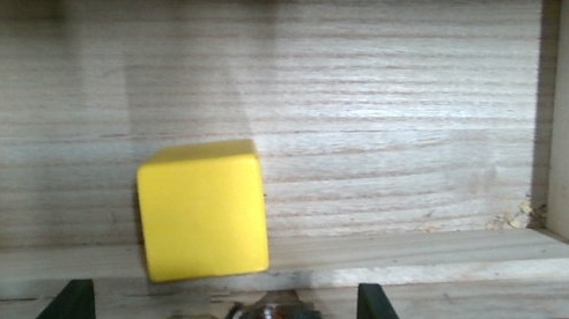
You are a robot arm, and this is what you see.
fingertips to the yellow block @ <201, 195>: 40 mm
